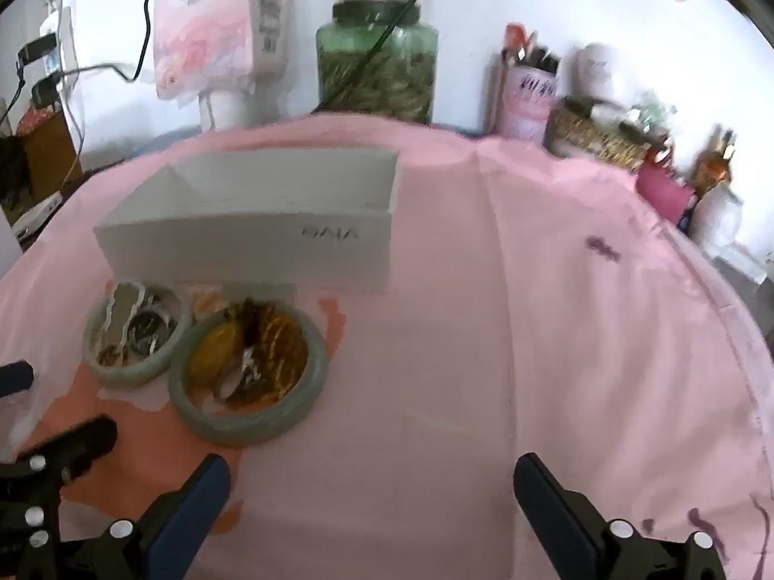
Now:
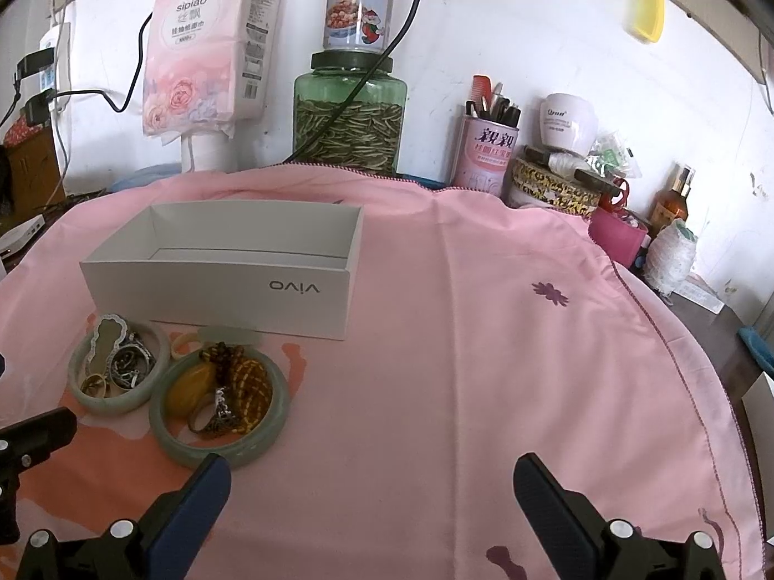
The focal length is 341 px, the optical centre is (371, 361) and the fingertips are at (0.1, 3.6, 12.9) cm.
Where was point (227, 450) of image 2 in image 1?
[257, 420]
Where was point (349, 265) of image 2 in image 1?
[395, 205]
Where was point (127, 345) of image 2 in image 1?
[145, 309]
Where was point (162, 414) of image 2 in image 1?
[184, 382]
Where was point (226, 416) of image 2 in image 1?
[256, 381]
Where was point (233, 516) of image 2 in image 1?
[264, 496]
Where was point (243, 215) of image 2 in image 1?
[270, 164]
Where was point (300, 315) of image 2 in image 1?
[337, 265]
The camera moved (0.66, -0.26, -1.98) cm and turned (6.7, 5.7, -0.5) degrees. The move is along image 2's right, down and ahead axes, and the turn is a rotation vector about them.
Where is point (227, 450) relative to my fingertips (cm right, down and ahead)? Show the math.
Same point in image 1: (257, 420)
Lens distortion: too large to triangulate
Depth ≈ 12.8 cm
Right of the camera ≈ -5.9 cm
Down from the camera ≈ 3.7 cm
Offset = (right, down, depth) − fingertips = (-5.9, 3.7, 12.8) − (0.1, 3.6, 12.9) = (-6.0, 0.1, -0.1) cm
Between the fingers? no
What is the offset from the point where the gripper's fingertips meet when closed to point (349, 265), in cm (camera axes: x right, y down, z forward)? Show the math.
Same point in image 1: (395, 205)
Lens distortion: too large to triangulate
Depth ≈ 16.7 cm
Right of the camera ≈ -1.1 cm
Down from the camera ≈ -4.9 cm
Offset = (right, down, depth) − fingertips = (-1.1, -4.9, 16.7) − (0.1, 3.6, 12.9) = (-1.2, -8.5, 3.8) cm
Between the fingers? no
